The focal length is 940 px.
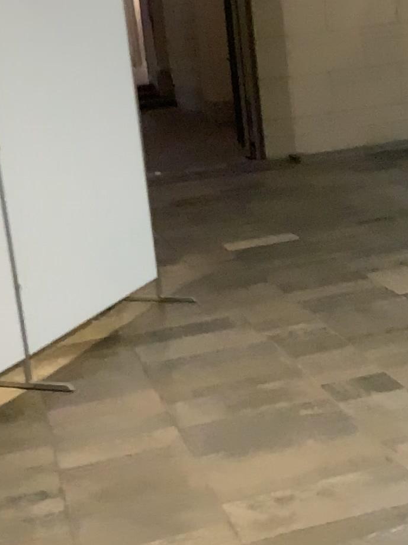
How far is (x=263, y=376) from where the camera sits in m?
3.91

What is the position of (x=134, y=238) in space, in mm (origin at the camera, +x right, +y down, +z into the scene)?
(-364, -181, 4980)

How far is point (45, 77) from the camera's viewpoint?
166 inches

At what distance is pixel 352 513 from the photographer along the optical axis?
9.14 feet

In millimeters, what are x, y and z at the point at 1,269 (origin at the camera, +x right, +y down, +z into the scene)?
(-841, -14, 3954)

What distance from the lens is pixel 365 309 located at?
4575mm

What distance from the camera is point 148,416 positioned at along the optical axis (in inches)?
144

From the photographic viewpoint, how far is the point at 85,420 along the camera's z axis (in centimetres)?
370

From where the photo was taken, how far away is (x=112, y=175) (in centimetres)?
477

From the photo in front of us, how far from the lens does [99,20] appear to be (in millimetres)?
4612

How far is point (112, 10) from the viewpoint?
4.71m

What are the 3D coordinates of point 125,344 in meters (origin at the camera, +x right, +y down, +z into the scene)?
(-0.37, 0.34, 4.46)
